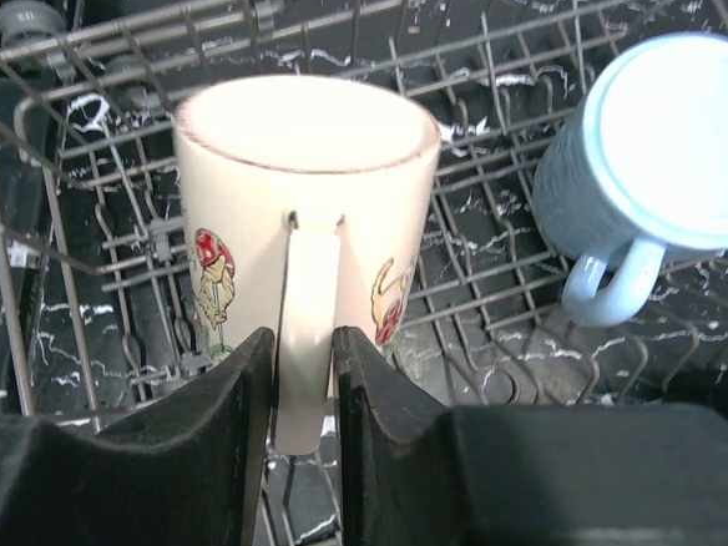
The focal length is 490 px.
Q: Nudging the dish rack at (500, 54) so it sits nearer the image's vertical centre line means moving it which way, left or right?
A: left
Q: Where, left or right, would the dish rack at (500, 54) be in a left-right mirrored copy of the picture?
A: left
